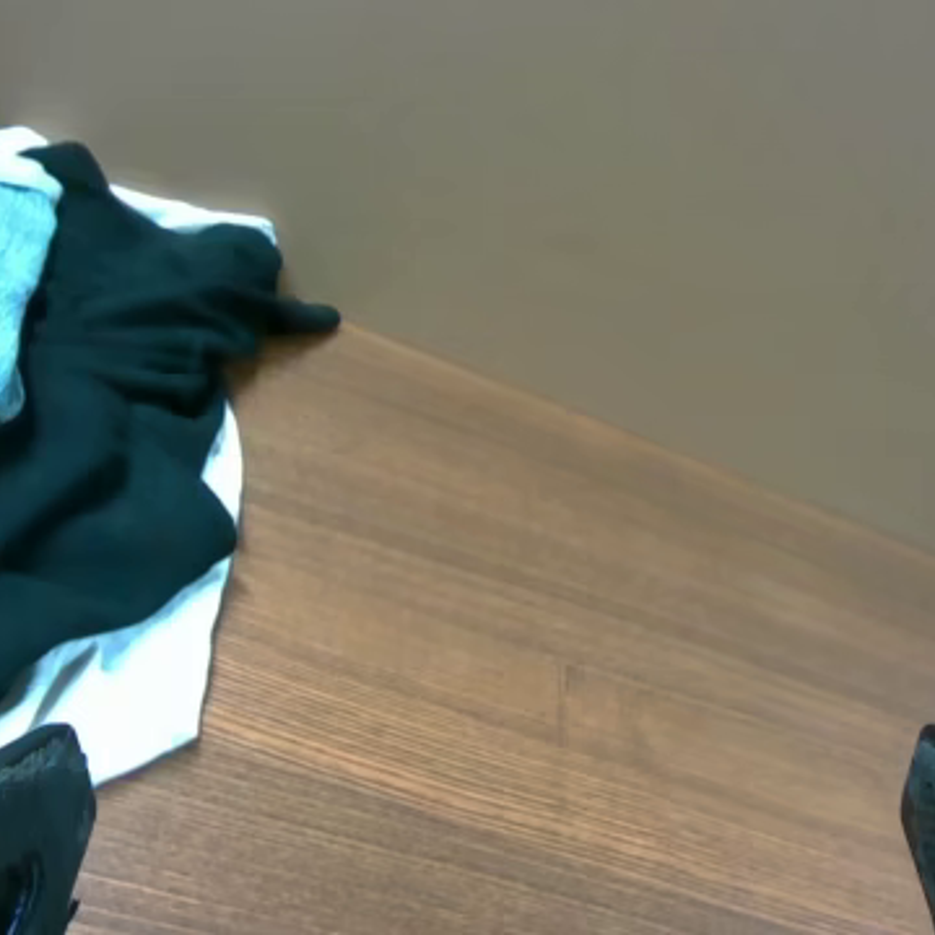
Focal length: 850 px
Is the tool tip left of the dark cloth at pixel <50, 520>?
A: Yes
B: No
Answer:
B: No
How far should I advance the hand so its fingertips are level with the dark cloth at pixel <50, 520>?
A: 22.1 inches
B: 6.9 inches
C: 15.0 inches
D: 10.1 inches
Answer:
B: 6.9 inches
